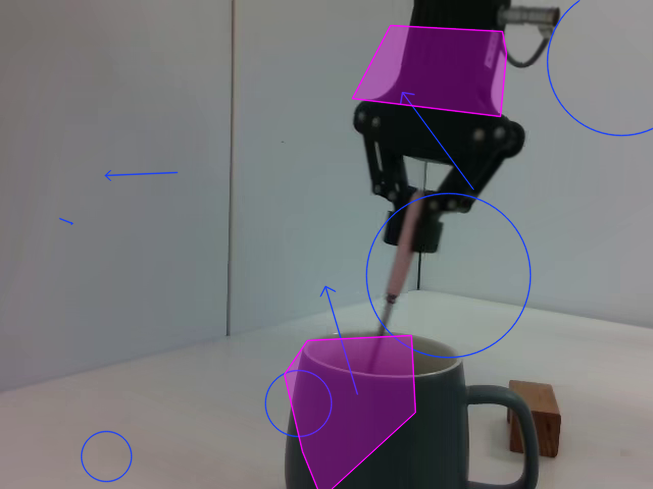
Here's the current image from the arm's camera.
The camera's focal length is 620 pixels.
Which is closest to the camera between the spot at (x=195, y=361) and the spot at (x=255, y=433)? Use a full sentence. Comparing how far the spot at (x=195, y=361) and the spot at (x=255, y=433) are from the camera, the nearer is the spot at (x=255, y=433).
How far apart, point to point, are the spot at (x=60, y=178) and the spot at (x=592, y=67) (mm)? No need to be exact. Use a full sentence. A straight line from the spot at (x=60, y=178) to the spot at (x=592, y=67) would be 713 mm long.
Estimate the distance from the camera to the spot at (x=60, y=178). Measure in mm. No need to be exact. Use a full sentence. The distance from the camera to the spot at (x=60, y=178) comes out to 518 mm.
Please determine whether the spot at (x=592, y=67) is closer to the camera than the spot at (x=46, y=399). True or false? false
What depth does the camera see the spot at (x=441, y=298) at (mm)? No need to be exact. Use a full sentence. The camera depth at the spot at (x=441, y=298) is 980 mm.
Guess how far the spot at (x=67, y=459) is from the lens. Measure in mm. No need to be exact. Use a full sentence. The spot at (x=67, y=459) appears at a camera distance of 396 mm.
